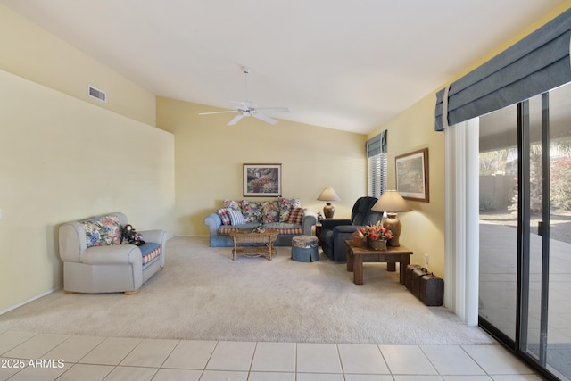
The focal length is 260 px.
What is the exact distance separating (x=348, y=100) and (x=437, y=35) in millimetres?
1993

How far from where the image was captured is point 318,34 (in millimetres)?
2461

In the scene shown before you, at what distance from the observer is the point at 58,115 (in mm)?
3371

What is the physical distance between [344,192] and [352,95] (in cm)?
308

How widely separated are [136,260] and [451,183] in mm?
3654

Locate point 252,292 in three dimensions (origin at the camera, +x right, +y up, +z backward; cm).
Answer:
(-42, -128, -323)

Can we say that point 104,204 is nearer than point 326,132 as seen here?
Yes

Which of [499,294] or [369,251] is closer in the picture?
[499,294]

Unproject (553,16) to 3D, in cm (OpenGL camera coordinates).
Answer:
(178, 116, -171)

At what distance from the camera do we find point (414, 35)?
218 cm

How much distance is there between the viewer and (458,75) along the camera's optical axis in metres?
2.71

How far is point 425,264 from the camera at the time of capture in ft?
11.0

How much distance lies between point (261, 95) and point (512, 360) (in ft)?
15.3

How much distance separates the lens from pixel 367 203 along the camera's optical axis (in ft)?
15.5

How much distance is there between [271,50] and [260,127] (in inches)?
137

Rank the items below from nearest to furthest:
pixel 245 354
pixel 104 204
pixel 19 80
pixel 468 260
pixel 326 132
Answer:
pixel 245 354, pixel 468 260, pixel 19 80, pixel 104 204, pixel 326 132

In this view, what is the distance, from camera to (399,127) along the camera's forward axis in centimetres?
426

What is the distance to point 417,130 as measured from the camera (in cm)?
361

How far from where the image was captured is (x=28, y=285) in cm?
298

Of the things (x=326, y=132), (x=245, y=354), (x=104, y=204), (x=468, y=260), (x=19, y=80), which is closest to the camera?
(x=245, y=354)

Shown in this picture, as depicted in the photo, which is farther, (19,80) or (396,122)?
(396,122)

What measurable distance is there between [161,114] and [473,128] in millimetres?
6283

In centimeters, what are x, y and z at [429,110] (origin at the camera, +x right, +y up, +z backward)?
(182, 102, -326)
